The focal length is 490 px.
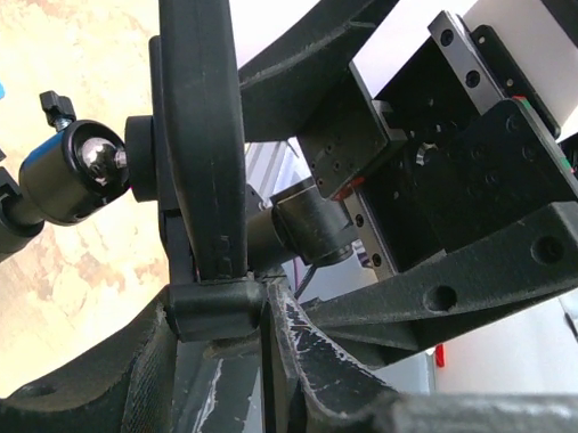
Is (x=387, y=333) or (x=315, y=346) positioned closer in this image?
(x=315, y=346)

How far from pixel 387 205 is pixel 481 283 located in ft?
0.238

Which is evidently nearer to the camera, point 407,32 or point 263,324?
point 263,324

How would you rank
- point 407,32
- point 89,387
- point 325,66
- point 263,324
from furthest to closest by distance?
point 407,32 > point 325,66 > point 263,324 > point 89,387

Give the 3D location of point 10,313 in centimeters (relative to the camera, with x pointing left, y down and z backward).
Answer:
(18.2, 6.4, -30.6)

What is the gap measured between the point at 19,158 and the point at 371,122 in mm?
283

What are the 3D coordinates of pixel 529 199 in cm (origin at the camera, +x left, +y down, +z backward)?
(-7.4, -0.5, -15.7)

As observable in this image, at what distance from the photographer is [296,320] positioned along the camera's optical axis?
0.381ft

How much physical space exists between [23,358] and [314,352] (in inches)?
10.94

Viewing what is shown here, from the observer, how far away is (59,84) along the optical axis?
1.396 feet

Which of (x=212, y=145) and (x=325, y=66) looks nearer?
(x=212, y=145)

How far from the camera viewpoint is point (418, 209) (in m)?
0.202

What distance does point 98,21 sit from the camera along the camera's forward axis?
513 millimetres

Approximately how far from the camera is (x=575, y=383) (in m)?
2.592

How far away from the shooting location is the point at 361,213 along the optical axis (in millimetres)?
222

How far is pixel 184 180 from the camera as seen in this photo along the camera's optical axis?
96 millimetres

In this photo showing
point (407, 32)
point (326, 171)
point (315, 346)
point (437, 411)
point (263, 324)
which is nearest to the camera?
point (437, 411)

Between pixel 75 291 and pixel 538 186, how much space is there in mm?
317

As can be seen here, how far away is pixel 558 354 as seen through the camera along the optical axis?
272.0 centimetres

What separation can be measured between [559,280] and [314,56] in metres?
0.119

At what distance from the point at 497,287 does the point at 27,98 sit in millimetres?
385

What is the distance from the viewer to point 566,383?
2606 millimetres

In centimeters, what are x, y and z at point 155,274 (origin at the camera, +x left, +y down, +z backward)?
(12.1, 5.2, -43.6)
